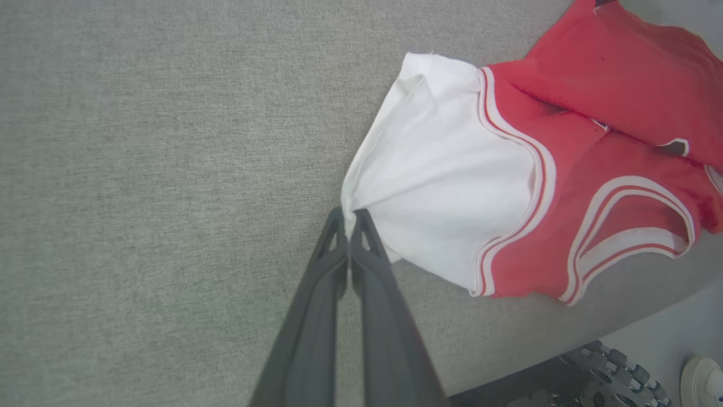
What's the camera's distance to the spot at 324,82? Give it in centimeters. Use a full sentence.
The spot at 324,82 lies at roughly 17.2 cm from the camera.
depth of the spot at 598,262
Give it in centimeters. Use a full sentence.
Looking through the camera, the spot at 598,262 is about 20.4 cm away.
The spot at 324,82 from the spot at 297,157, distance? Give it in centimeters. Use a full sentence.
The vector from the spot at 324,82 to the spot at 297,157 has a length of 5.2 cm.
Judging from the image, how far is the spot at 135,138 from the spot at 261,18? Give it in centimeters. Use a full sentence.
Measured point to point, the spot at 135,138 and the spot at 261,18 are 10.4 cm apart.
